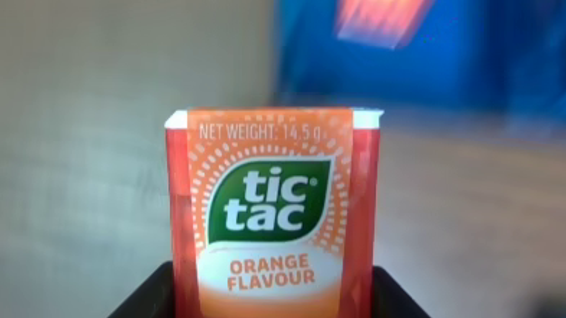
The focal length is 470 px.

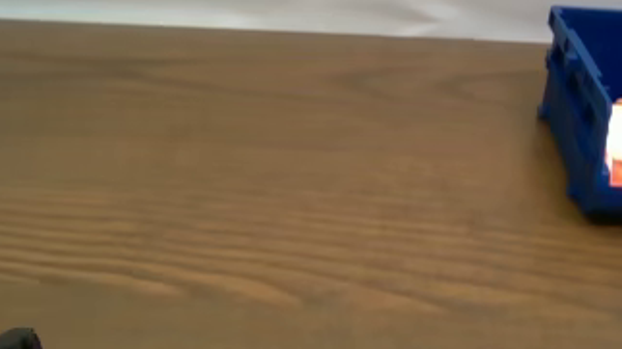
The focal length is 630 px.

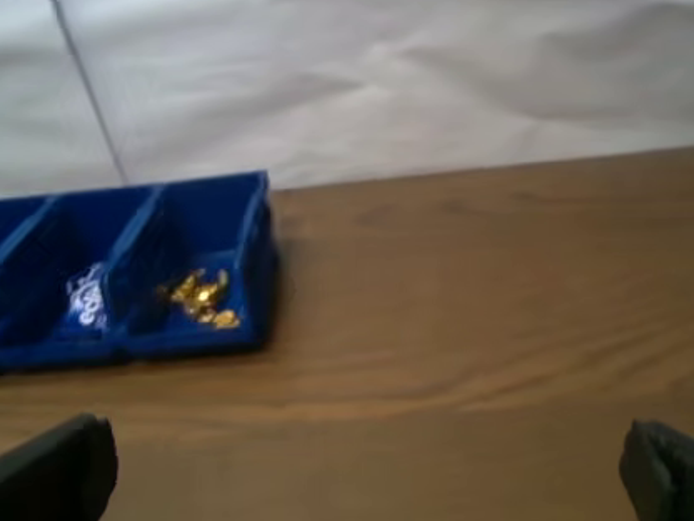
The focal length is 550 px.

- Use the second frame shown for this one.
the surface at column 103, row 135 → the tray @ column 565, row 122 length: 0.328 meters.
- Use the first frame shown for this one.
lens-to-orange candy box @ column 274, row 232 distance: 0.075 meters.
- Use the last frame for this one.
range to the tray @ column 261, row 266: 0.446 meters.
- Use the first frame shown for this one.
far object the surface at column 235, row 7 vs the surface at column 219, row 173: The surface at column 235, row 7.
